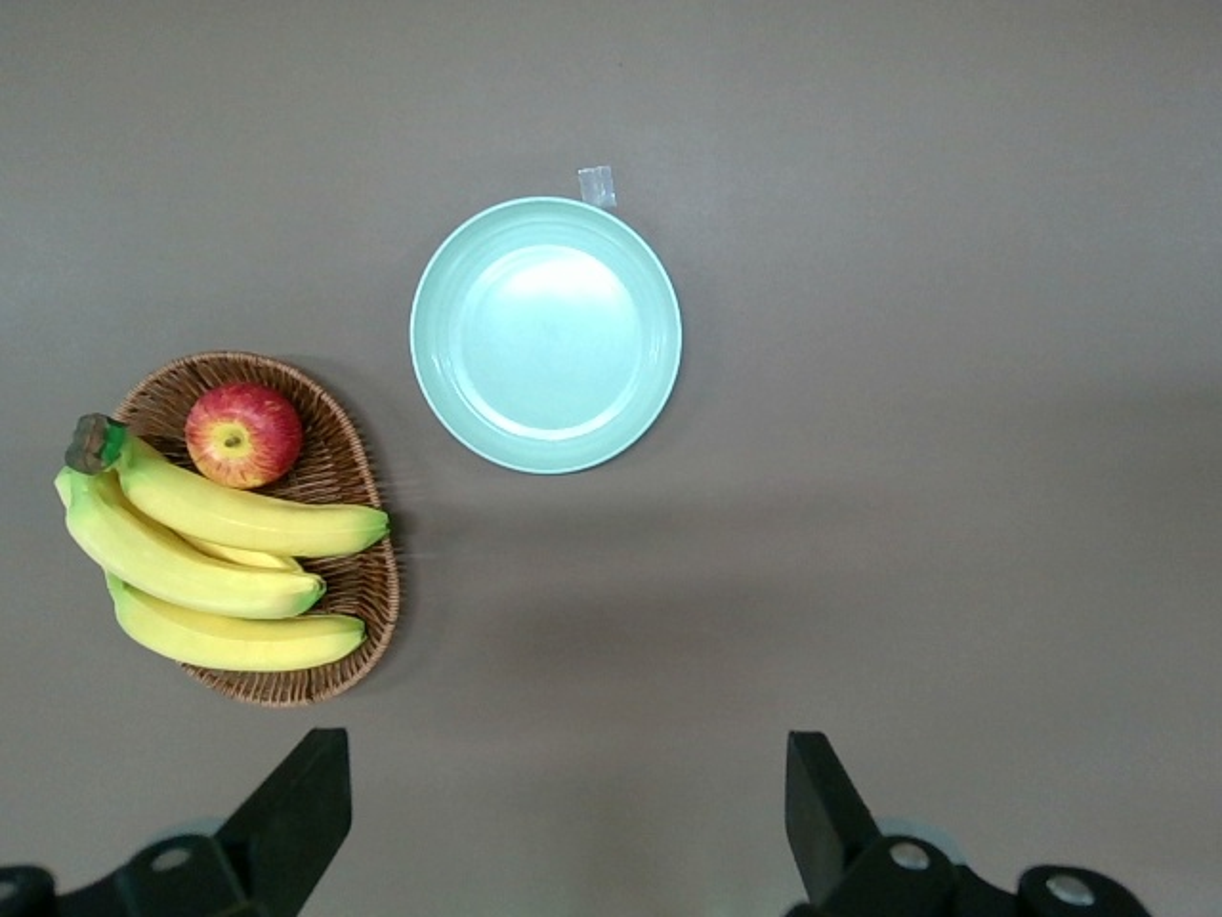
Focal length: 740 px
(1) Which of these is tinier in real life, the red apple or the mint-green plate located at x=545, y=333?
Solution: The red apple
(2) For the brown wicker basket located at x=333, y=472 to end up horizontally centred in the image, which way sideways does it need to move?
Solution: Right
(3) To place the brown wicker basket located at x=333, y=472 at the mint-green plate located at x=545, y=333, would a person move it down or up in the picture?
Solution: Up
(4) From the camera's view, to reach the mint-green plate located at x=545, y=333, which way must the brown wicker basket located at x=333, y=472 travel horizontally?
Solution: Right
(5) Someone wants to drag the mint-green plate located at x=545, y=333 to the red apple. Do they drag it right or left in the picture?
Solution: Left
